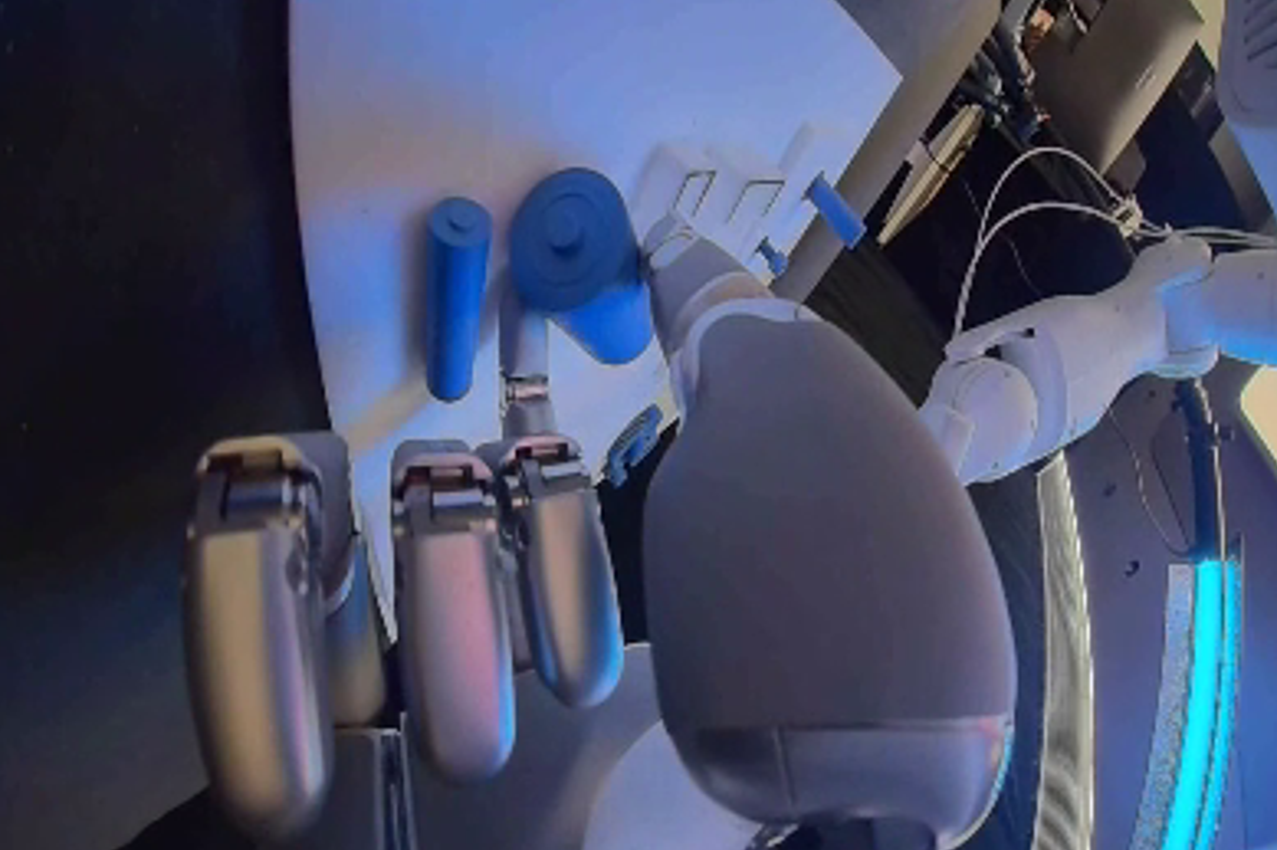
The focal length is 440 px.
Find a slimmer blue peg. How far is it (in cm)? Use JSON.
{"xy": [457, 290], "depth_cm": 9.4}
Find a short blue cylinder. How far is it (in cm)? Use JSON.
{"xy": [579, 257], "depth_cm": 11.8}
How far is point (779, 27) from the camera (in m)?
0.139
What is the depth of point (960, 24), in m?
0.321
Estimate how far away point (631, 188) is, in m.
0.146
